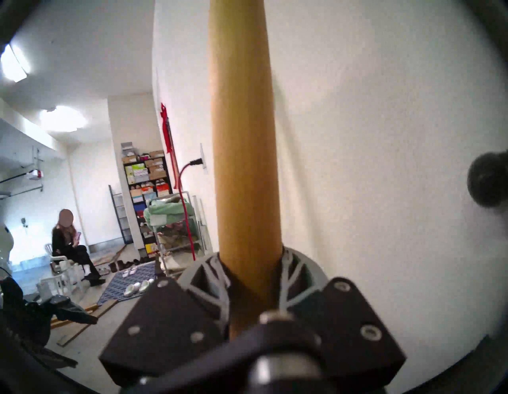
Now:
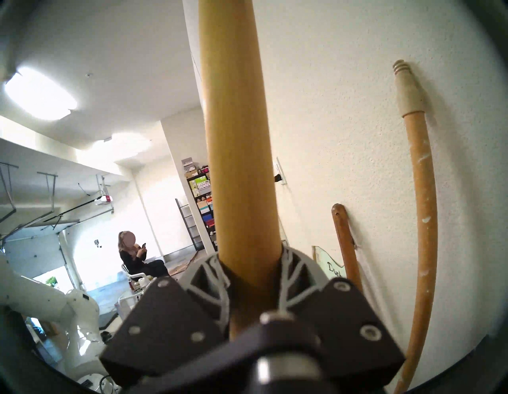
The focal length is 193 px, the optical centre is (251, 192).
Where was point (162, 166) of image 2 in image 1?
[100, 147]
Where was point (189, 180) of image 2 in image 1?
[125, 166]
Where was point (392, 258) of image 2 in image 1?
hidden
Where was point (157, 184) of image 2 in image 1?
[92, 166]
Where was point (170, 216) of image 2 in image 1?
[100, 203]
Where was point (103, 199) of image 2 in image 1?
[35, 173]
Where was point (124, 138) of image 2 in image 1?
[68, 111]
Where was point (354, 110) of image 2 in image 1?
hidden
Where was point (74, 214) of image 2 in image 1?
[6, 186]
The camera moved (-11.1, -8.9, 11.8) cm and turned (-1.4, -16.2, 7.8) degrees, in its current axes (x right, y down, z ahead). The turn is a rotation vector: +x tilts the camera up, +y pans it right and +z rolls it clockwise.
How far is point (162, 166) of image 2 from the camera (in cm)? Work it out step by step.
Same point in image 1: (100, 147)
Lens distortion: too large to triangulate
Depth by eye: about 562.6 cm
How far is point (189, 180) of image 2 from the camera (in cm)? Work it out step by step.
Same point in image 1: (125, 166)
Lens distortion: too large to triangulate
Depth by eye: about 359.5 cm
